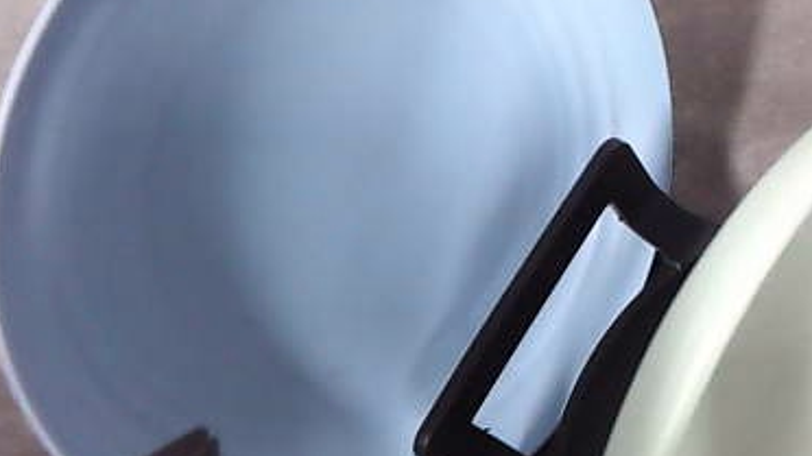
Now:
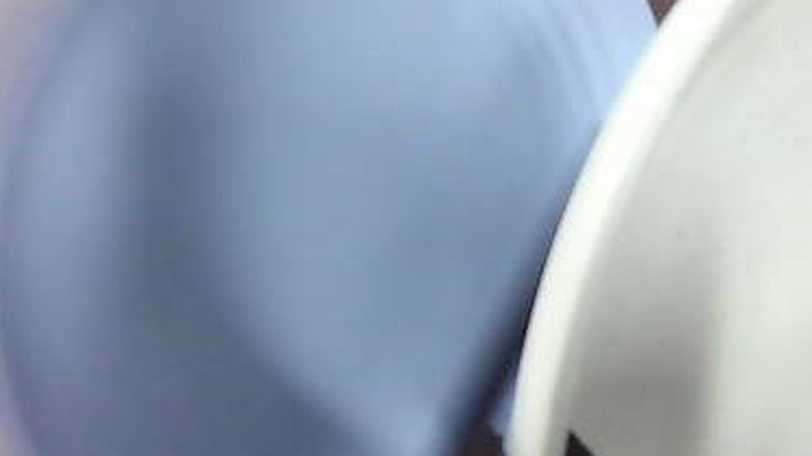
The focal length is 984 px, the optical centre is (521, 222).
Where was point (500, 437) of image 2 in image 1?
on the gripper
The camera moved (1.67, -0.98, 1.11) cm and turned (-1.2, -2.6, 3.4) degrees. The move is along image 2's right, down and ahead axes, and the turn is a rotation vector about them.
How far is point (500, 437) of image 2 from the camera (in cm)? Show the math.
In image 1: it moves with the camera, so can't triangulate
Depth ≈ 12.3 cm
